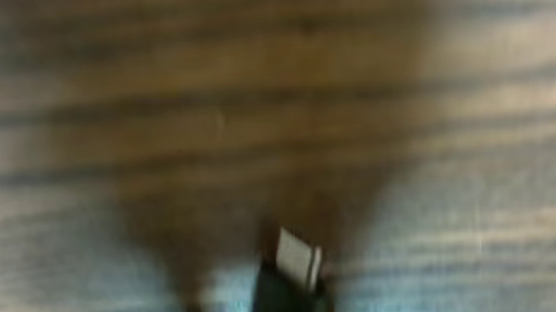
- depth reading for point 335,124: 7.9 centimeters
- measured depth of point 175,290: 9.0 centimeters
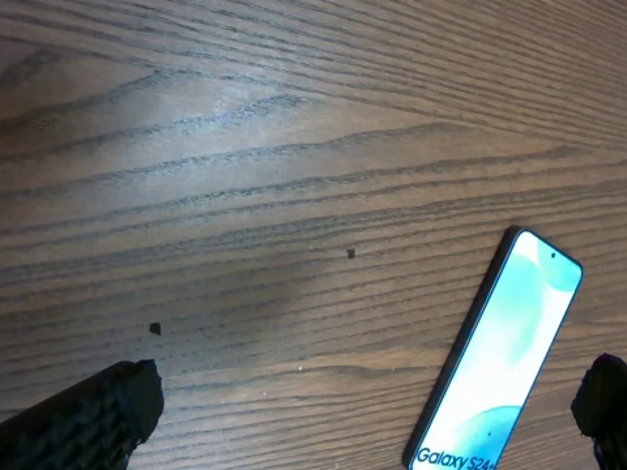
- depth reading for point 551,357: 28.1 centimeters
- measured depth of point 587,201: 26.6 centimeters
